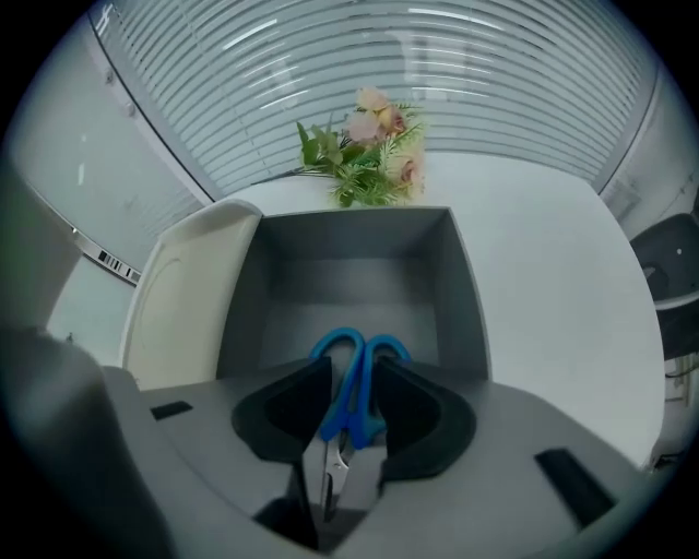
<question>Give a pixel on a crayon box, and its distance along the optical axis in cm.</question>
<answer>Not in frame</answer>
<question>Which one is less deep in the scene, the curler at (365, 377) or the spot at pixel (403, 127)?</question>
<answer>Not in view</answer>
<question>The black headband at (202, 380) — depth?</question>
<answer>Can't see any black headband</answer>
